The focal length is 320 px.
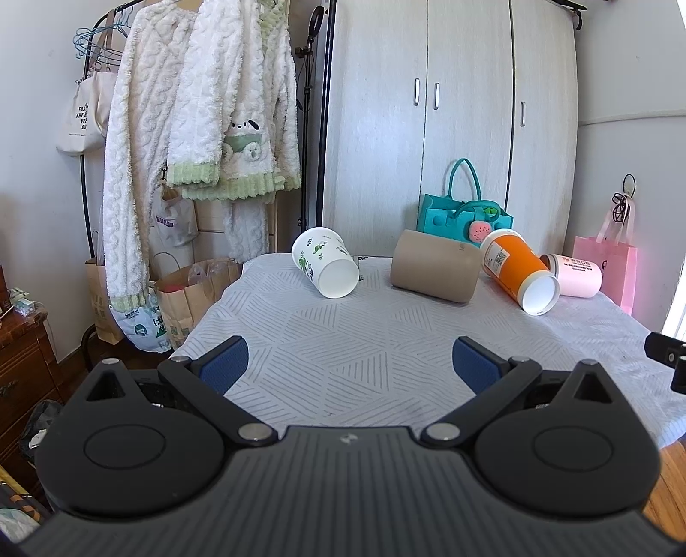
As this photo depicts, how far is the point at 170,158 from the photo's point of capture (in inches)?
22.83

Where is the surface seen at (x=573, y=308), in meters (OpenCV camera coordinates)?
(0.325, 0.063, 0.370)

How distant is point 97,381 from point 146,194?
0.845 meters

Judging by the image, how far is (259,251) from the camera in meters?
1.090

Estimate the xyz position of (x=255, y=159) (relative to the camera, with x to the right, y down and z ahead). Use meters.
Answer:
(-0.217, -0.253, 0.717)

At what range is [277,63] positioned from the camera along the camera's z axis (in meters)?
0.797

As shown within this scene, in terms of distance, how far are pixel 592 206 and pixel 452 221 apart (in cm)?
66.4

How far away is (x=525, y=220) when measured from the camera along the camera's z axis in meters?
1.090

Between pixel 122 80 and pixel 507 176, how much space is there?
125.9cm

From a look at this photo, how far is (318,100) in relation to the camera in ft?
3.553

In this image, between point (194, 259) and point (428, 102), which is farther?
point (194, 259)

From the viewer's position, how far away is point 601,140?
86.2 cm

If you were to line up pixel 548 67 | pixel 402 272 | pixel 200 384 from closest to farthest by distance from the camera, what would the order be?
pixel 200 384
pixel 402 272
pixel 548 67

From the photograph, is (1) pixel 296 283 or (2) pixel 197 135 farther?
(2) pixel 197 135

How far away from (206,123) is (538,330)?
66.5 centimetres

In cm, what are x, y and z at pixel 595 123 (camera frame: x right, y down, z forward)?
(98.8, -56.0, 88.1)

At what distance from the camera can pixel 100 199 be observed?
3.274 feet

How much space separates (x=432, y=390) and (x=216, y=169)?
57.7 cm

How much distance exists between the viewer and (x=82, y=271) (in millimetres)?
976

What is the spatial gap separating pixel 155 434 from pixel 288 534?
36mm

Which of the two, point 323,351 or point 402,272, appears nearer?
point 323,351

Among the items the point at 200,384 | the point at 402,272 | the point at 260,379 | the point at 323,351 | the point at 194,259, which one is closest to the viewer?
the point at 200,384

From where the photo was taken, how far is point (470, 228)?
34.37 inches
